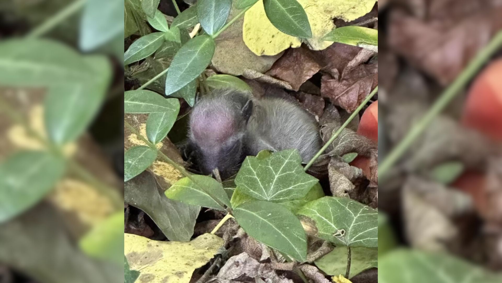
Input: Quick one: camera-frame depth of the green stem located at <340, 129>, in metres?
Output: 0.274 metres
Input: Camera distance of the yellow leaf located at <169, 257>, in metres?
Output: 0.270 metres
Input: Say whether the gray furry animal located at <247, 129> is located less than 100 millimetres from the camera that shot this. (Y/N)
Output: N
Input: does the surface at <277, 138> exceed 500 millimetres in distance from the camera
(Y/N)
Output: N
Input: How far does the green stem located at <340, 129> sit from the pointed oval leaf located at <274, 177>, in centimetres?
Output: 5.0 centimetres
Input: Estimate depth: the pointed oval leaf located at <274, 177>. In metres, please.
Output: 0.259 metres
